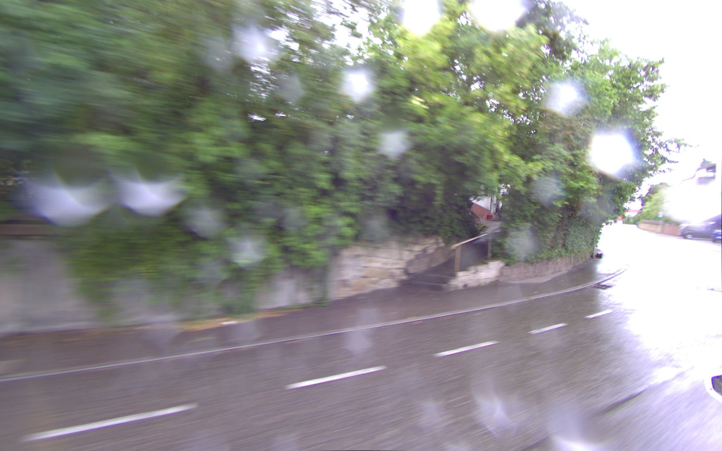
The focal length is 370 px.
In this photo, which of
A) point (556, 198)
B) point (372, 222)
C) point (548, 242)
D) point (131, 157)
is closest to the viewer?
point (131, 157)

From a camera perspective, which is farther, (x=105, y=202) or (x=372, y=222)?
(x=372, y=222)

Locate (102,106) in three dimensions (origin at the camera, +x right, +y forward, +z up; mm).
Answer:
(-3335, 4717, 1488)

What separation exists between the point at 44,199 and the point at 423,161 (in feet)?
22.5

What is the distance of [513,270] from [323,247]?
22.6 feet

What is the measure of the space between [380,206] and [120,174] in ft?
16.9

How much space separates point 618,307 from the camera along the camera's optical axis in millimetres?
7669

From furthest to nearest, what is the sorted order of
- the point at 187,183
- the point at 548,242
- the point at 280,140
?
the point at 548,242 > the point at 280,140 > the point at 187,183

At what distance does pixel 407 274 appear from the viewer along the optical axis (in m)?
9.68

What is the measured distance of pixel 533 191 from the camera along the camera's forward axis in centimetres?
1175

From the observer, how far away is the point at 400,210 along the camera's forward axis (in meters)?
9.07

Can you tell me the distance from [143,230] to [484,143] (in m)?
6.48

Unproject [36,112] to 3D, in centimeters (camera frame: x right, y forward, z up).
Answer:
(-393, 445, 133)

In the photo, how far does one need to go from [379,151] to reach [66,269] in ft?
18.8

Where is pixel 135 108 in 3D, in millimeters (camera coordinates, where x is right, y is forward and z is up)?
(-3216, 5215, 1629)

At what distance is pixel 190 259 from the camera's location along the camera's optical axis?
604 cm

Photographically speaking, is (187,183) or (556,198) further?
(556,198)

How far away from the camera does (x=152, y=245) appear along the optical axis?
5.77 m

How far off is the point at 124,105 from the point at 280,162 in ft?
7.56

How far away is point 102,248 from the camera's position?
18.1 ft

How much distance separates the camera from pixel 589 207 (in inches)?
550

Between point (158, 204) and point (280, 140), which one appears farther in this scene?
point (280, 140)

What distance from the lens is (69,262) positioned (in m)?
5.18
